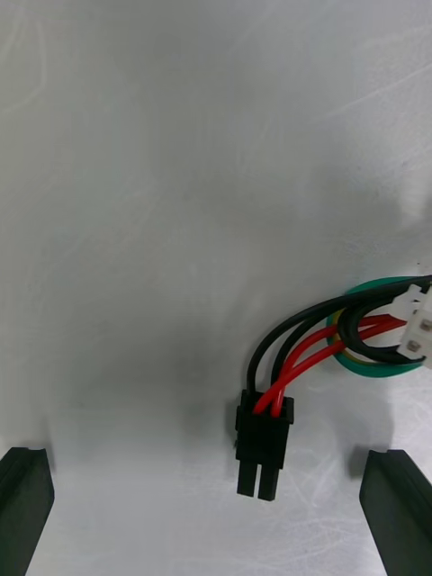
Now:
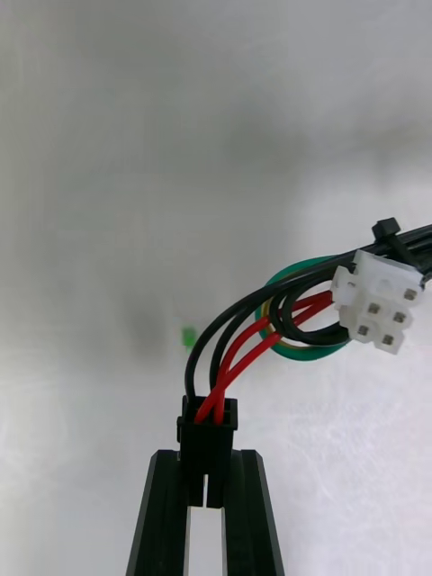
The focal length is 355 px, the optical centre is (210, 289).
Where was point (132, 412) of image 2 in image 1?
[178, 518]
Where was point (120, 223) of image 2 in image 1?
[174, 294]
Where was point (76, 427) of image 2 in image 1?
[106, 533]
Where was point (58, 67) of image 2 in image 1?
[98, 81]
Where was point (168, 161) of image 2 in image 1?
[245, 214]
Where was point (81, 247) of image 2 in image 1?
[121, 323]
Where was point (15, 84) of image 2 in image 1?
[37, 104]
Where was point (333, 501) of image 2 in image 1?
out of view
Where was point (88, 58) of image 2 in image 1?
[141, 69]
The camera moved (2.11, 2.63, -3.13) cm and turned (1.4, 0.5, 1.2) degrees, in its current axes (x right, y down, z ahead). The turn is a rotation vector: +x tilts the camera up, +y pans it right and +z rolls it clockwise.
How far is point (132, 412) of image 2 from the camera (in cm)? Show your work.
In image 1: (178, 518)
Lens distortion: small
Without the rotation = (178, 518) rotated by (-1.4, -0.5, -1.2) degrees = (179, 531)
Parallax in y = 531 − 412 = 119 px
Pixels from centre = 531 − 289 = 242 px
Depth = (focal length × move down − pixels from centre × move ahead) / parallax = (355 × 2.63 − 242 × (-3.13)) / 119 = (933.65 − (-757.46)) / 119 = 1691.11 / 119 = 14.2 cm
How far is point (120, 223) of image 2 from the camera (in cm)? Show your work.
In image 1: (174, 294)
Lens distortion: small
Without the rotation = (174, 294) rotated by (-1.4, -0.5, -1.2) degrees = (171, 303)
Parallax in y = 303 − 223 = 80 px
Pixels from centre = 303 − 289 = 14 px
Depth = (focal length × move down − pixels from centre × move ahead) / parallax = (355 × 2.63 − 14 × (-3.13)) / 80 = (933.65 − (-43.82)) / 80 = 977.47 / 80 = 12.2 cm
